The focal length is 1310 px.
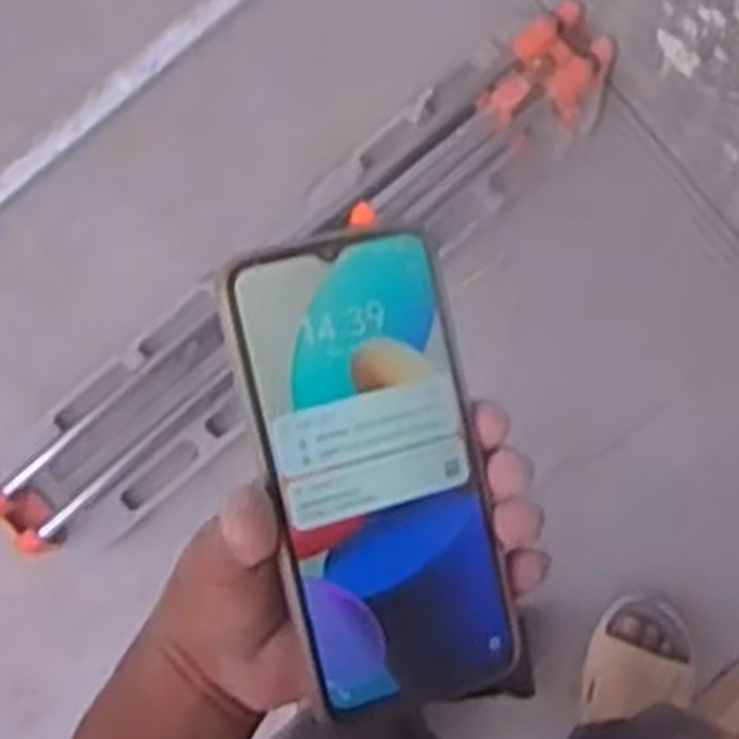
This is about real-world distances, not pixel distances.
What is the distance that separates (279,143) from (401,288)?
0.952m

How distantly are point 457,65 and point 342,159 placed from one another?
6.11 inches

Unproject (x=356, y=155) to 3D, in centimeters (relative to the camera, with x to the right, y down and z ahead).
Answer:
(-1.3, -21.9, 135.1)

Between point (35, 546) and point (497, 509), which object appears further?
point (35, 546)

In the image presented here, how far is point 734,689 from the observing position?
1307 millimetres

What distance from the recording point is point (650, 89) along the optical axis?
1.307 meters

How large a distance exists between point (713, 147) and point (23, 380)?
2.384 feet

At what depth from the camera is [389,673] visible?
1.468 feet

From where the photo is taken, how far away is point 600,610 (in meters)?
1.318

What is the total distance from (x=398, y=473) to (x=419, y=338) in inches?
1.82

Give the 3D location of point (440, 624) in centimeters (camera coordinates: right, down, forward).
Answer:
(2.5, 8.9, 45.4)

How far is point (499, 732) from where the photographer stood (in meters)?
1.277

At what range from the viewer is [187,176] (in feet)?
4.478

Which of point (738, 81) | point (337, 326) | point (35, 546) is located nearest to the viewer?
point (337, 326)

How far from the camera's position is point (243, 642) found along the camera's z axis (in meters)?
0.476

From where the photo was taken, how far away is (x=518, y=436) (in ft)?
4.496

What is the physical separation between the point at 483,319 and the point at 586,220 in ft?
0.488

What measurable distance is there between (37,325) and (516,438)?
19.88 inches

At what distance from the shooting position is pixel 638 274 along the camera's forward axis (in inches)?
53.03

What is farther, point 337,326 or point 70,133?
point 70,133

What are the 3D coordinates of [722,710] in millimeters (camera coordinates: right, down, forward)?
(356, 343, 1304)

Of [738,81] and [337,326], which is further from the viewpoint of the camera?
[738,81]

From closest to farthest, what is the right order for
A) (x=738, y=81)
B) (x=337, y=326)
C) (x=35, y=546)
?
(x=337, y=326) < (x=738, y=81) < (x=35, y=546)
